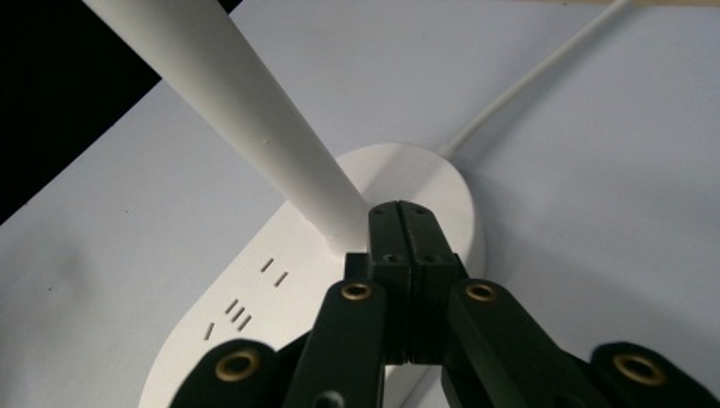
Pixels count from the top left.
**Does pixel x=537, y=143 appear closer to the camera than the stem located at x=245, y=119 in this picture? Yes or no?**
No

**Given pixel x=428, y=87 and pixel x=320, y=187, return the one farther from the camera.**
Pixel x=428, y=87

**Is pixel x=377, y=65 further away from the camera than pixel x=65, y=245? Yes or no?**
No

